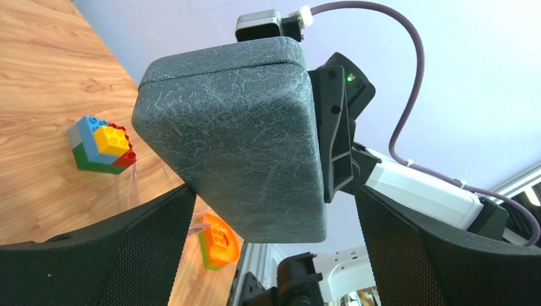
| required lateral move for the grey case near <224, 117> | left |
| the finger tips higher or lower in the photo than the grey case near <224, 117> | lower |
